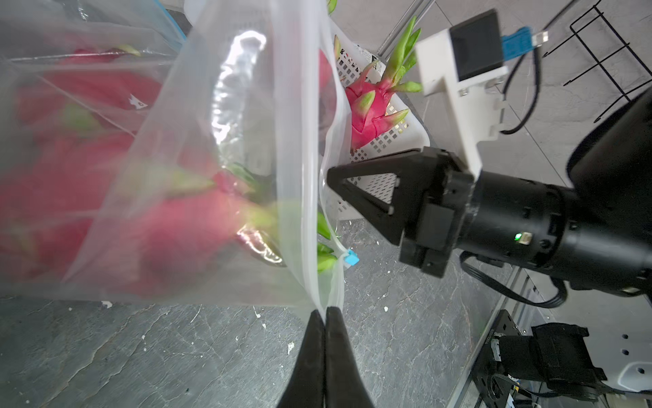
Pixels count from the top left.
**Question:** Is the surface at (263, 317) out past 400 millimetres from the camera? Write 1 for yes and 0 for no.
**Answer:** 0

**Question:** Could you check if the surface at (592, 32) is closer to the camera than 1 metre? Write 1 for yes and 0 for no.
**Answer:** 1

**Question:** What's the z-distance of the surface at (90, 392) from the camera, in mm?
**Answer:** 180 millimetres.

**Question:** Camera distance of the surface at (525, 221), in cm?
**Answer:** 13.1 centimetres.

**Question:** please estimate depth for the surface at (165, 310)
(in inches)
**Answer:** 8.8 inches.

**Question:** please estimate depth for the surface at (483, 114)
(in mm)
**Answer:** 143 millimetres.

